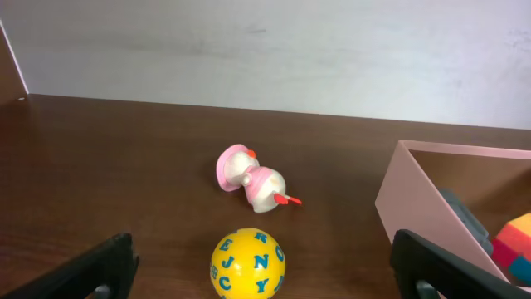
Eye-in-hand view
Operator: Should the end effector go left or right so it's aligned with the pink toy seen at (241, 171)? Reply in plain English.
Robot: Should be left.
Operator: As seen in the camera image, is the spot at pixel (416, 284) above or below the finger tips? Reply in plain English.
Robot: The spot at pixel (416, 284) appears below the finger tips in the camera image.
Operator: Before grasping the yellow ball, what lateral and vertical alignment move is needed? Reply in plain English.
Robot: 1.5 centimeters left and 11.0 centimeters down, roughly.
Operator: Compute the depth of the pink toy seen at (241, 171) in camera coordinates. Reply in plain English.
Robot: The camera is 35.0 centimeters from the pink toy seen at (241, 171).
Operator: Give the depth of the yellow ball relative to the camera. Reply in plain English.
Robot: Estimated at 22.3 centimeters.
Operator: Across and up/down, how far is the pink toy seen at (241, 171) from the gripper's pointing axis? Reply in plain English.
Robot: The alignment correction needed for the pink toy seen at (241, 171) in the gripper's frame is 3.3 centimeters left and 10.6 centimeters down.
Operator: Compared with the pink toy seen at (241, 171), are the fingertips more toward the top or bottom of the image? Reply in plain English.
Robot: The fingertips are closer to the bottom edge than the pink toy seen at (241, 171).
